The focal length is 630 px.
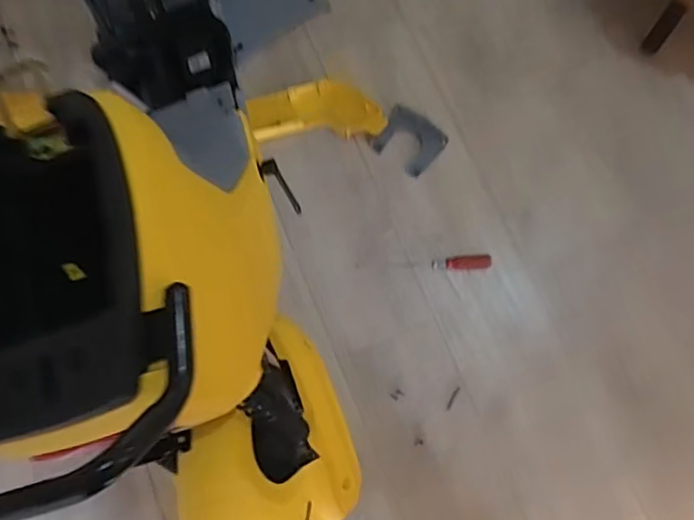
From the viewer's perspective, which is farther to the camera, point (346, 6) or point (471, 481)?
point (346, 6)

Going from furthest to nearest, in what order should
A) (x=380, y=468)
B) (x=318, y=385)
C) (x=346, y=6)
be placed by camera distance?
(x=346, y=6) → (x=380, y=468) → (x=318, y=385)

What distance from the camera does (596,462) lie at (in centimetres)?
116.6

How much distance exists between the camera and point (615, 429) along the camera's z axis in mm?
1174

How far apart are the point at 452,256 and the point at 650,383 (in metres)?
0.43

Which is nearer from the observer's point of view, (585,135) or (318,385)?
(318,385)

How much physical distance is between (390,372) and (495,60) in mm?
652

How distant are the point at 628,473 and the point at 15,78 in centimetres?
116.2

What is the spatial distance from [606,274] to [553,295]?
0.11 metres

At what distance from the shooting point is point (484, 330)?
1200 millimetres

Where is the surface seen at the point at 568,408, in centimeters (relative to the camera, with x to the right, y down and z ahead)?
(41.4, 27.8, 118.3)

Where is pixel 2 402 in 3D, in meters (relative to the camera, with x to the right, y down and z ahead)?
(-0.318, 0.131, 0.585)

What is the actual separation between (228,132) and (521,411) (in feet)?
2.39

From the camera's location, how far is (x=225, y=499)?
796mm

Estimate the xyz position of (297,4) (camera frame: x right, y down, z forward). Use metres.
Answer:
(-0.103, -0.533, 1.319)

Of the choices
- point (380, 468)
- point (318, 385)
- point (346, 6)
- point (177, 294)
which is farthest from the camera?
point (346, 6)

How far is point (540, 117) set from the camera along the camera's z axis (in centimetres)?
122.8

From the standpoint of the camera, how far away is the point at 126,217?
0.59m

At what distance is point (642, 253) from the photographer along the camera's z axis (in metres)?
1.20

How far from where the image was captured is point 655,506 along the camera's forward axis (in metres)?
1.16

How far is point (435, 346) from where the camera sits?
3.931 feet

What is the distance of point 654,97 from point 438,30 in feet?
1.48

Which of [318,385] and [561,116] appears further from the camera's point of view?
[561,116]
